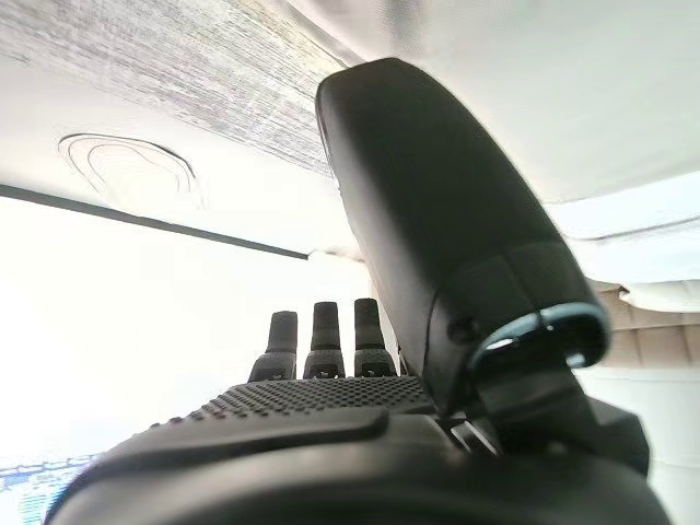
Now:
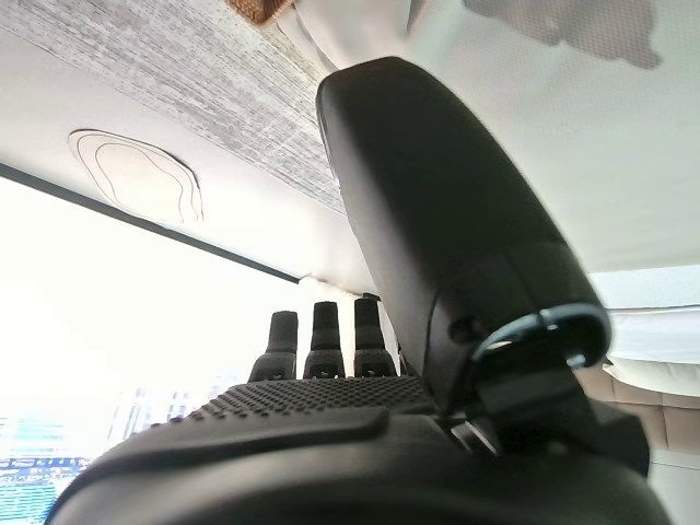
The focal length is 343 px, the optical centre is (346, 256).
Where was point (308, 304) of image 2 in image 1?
[321, 278]
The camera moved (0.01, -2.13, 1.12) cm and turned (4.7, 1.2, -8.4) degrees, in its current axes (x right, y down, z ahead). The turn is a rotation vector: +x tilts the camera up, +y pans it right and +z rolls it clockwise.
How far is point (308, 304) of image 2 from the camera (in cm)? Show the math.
Match in image 1: (321, 278)
Lens distortion: small
Corrected for the turn = (321, 278) rotated by (-4.7, -1.2, 8.4) degrees = (309, 302)
Parallax in y = 302 - 304 = -2 px, too small to triangulate
Depth by eye ≈ 321.8 cm
